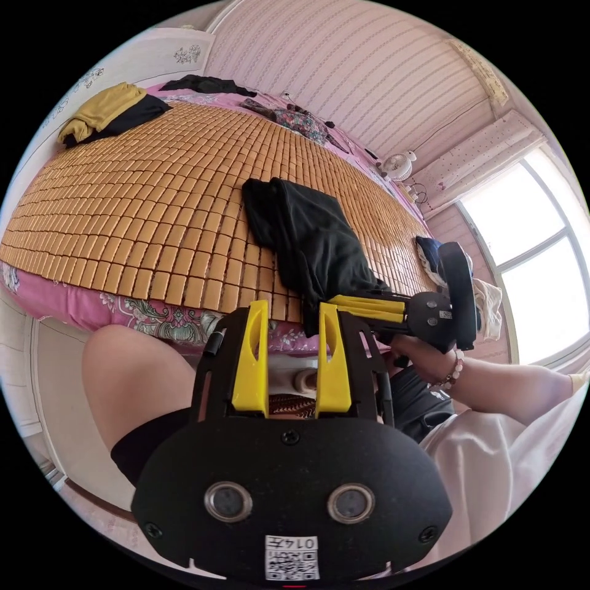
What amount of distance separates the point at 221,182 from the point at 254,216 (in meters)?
0.103

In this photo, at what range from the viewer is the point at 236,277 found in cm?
22.1

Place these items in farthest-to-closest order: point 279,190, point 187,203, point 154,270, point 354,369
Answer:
point 279,190
point 187,203
point 154,270
point 354,369

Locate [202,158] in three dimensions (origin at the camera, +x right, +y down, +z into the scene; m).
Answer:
(-0.198, -0.295, 0.252)

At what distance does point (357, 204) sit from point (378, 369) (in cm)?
58.1

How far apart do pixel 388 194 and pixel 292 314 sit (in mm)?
981

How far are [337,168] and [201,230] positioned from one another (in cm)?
60.8

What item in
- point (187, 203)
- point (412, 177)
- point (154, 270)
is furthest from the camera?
point (412, 177)

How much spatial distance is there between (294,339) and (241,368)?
0.190 metres

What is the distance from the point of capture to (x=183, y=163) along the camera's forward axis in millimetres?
226

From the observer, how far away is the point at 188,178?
22.3 centimetres

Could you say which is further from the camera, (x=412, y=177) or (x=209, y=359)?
(x=412, y=177)

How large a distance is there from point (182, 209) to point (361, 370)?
0.299 m

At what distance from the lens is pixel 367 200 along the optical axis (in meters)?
0.569

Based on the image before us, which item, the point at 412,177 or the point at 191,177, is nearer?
the point at 191,177

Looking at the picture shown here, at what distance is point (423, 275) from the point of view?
602 mm

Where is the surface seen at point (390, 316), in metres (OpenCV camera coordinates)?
(0.102, 0.017, 0.175)

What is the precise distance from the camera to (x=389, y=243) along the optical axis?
514mm

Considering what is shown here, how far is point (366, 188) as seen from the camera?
61.9 centimetres

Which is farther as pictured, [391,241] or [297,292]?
[391,241]

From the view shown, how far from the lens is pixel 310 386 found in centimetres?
66.8

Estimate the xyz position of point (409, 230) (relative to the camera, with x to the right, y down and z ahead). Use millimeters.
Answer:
(562, -359, 728)

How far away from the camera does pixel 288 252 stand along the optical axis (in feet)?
0.816
